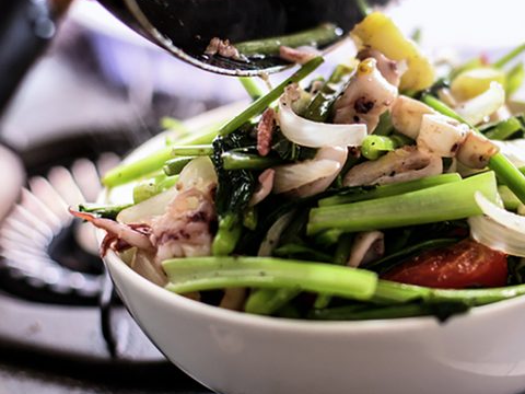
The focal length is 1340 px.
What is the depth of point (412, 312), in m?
0.425
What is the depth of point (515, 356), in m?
0.435
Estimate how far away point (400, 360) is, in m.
0.421
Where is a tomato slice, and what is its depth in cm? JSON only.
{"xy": [453, 267], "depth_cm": 45.2}
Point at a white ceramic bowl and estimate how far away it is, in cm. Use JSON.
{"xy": [417, 345], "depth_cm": 41.8}
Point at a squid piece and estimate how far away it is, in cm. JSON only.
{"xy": [395, 167], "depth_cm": 47.3}
